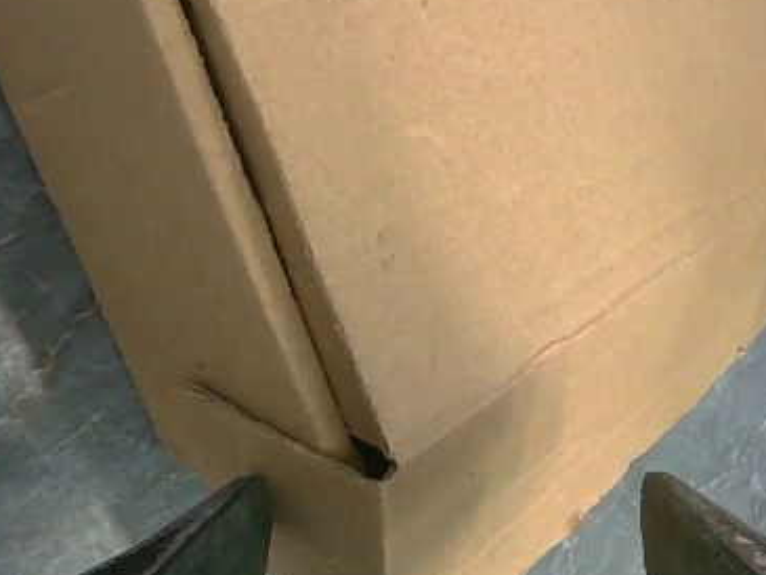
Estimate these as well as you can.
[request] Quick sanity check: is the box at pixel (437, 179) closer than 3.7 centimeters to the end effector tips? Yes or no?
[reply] no
